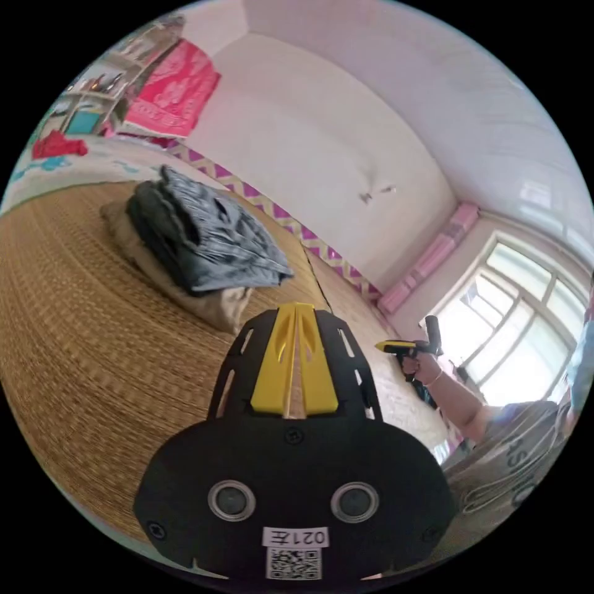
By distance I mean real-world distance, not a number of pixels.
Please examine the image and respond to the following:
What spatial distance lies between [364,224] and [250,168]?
1959 mm

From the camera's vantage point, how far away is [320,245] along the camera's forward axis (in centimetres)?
272.7

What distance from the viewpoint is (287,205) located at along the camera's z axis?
2.328 metres

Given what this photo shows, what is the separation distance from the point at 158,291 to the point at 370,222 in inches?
119.91

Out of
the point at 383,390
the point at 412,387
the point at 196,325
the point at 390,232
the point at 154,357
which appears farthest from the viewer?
the point at 390,232

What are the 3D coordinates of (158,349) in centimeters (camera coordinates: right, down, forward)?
(-23.1, 7.7, 22.4)

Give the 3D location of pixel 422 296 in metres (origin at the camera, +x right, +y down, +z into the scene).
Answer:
(2.195, -0.111, 2.693)

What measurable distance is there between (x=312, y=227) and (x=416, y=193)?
2.039 m

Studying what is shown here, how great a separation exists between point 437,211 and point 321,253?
2555 millimetres

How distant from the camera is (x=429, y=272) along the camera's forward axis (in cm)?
270.4

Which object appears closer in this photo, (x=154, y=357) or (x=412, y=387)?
(x=154, y=357)

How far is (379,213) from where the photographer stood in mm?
2526

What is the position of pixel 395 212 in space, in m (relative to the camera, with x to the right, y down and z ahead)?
(1.638, -1.545, 2.522)

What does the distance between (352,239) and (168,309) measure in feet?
9.579

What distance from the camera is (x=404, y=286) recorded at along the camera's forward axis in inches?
114.60

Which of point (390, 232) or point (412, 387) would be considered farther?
point (390, 232)

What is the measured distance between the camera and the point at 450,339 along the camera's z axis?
2160 millimetres

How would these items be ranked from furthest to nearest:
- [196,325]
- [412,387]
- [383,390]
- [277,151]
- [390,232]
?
[390,232] → [277,151] → [412,387] → [383,390] → [196,325]

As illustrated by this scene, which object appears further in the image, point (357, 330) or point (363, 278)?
point (363, 278)

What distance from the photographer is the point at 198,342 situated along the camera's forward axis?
29.1 centimetres

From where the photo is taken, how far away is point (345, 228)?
2.631 meters

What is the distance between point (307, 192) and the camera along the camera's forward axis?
2269 millimetres

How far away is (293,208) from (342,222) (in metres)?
0.808
